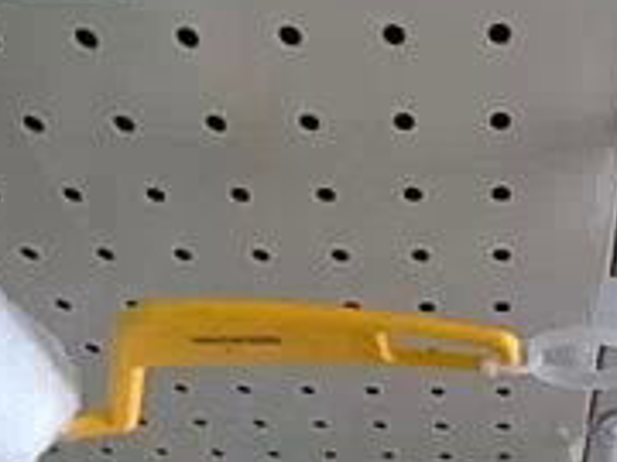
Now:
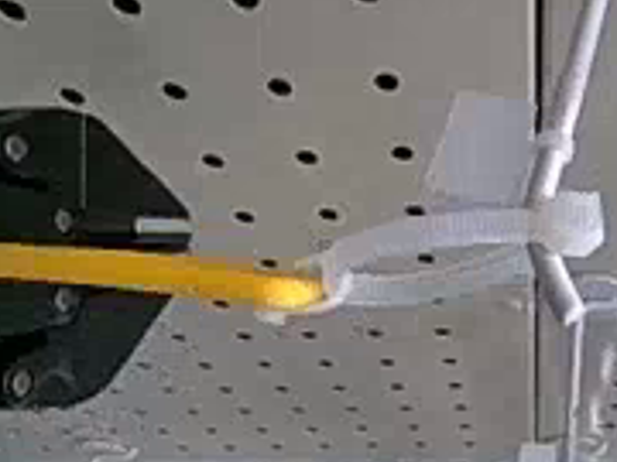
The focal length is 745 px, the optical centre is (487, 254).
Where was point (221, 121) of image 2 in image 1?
[368, 278]
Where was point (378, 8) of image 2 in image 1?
[509, 205]
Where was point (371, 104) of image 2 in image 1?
[487, 271]
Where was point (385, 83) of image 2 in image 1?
[500, 256]
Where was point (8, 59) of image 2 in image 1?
[223, 228]
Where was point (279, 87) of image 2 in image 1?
[420, 255]
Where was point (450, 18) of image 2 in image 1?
[558, 214]
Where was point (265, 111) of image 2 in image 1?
[405, 272]
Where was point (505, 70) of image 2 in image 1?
[592, 250]
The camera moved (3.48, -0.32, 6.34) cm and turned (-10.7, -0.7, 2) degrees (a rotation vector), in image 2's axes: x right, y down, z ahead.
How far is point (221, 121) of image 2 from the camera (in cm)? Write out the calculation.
In image 1: (368, 278)
Lens distortion: small
Corrected for the turn = (368, 278) rotated by (10.7, 0.7, -2) degrees = (375, 142)
Disparity in x = 375 - 221 = 154 px
Pixels from centre = 375 - 487 = -112 px
Depth = (focal length * move right - pixels from centre * move ahead) / disparity = (745 * 3.48 - (-112) * 6.34) / 154 = (2592.6 - (-710.08)) / 154 = 3302.68 / 154 = 21.4 cm
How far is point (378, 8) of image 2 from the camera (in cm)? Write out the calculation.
In image 1: (509, 205)
Lens distortion: small
Corrected for the turn = (509, 205) rotated by (10.7, 0.7, -2) degrees = (515, 61)
Disparity in x = 515 - 378 = 137 px
Pixels from centre = 515 - 487 = 28 px
Depth = (focal length * move right - pixels from centre * move ahead) / disparity = (745 * 3.48 - 28 * 6.34) / 137 = (2592.6 - 177.52) / 137 = 2415.08 / 137 = 17.6 cm
